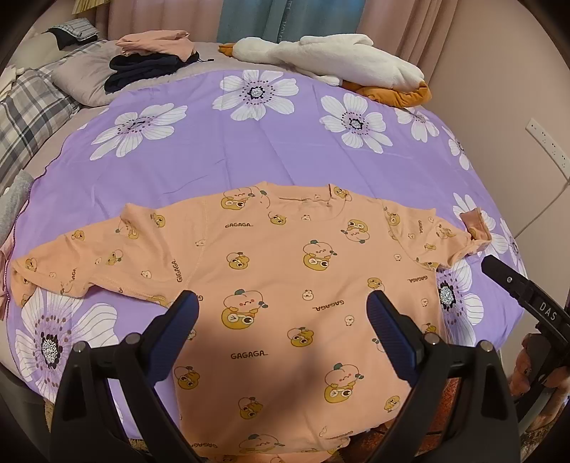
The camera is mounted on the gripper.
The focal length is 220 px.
**Give me the range from the camera to the bed at x=220, y=154. Answer in a sentence.**
Its depth is about 36.0 cm.

**What's the distance from my viewpoint to point x=310, y=320? Tell me briefly.**
Close to 21.1 cm.

**What's the depth of the orange shirt at x=277, y=285 in this frame? Tell me briefly.**
Approximately 23.0 cm.

**is point x=406, y=190 more distant from the lens than point x=269, y=279
Write 1 for yes and 0 for no.**
1

**If you stretched a string from the bed at x=220, y=154 straight to point x=136, y=187, how long would it be? Answer in a sentence.**
They're about 15.8 cm apart.

**How far is point x=318, y=286 from where the picture was taken? Tell me briefly.**
About 23.9 cm from the camera.

**Would you say point x=136, y=187 lies more than 60 cm from where the camera is? Write 1 for yes and 0 for no.**
0

**Which is closer to where the photo was taken from, point x=325, y=322 or point x=222, y=103? Tell me briefly.**
Going with point x=325, y=322.

